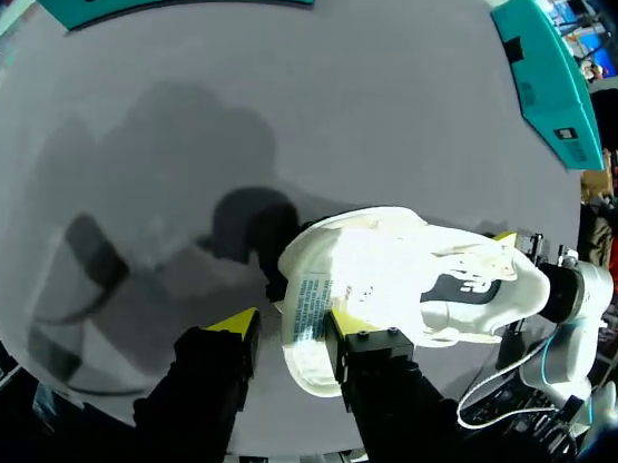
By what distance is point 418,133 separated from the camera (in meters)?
0.21

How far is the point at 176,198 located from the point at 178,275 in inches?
2.66

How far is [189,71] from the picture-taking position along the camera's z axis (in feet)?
0.53

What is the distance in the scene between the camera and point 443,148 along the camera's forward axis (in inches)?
8.72

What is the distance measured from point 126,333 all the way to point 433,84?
0.45m

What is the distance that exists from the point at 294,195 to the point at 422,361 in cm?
27.1

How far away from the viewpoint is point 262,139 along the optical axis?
184 mm

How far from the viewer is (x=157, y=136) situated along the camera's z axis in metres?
0.16

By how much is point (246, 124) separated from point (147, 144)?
9.3 cm

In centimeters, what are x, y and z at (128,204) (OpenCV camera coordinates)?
(-16.2, -2.3, 16.6)

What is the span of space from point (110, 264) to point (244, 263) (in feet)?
0.46

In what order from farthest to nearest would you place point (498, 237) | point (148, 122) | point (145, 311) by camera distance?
point (498, 237) > point (145, 311) > point (148, 122)

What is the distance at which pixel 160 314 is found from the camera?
7.27 inches

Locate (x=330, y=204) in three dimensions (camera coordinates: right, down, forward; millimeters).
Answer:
(18, -24, 203)

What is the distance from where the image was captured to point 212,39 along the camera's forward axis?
158mm

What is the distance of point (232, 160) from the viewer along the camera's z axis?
182 millimetres

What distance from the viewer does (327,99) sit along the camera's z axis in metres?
0.19

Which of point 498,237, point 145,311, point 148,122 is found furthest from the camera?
point 498,237

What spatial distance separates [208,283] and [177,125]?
0.467 ft

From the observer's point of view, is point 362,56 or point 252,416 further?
point 252,416

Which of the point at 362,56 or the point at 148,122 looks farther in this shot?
the point at 362,56

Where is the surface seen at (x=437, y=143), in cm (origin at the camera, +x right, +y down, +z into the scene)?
(14.1, -9.6, 21.9)
